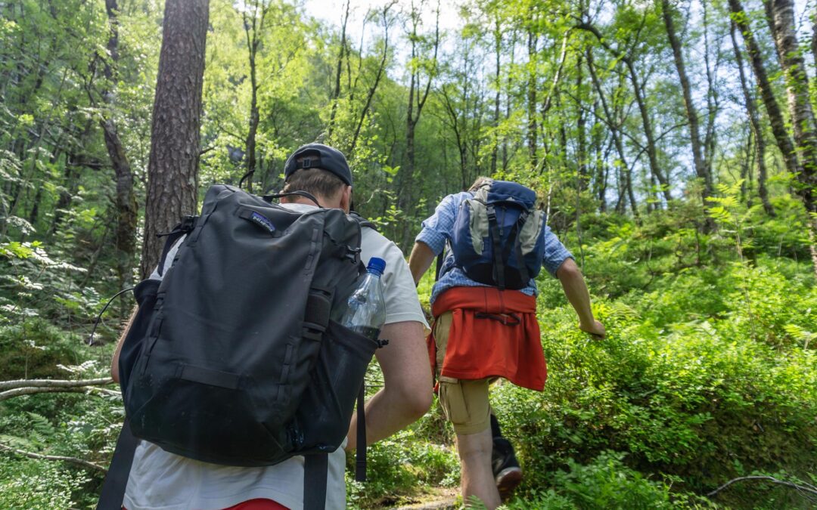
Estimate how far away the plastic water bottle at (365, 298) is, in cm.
135.0
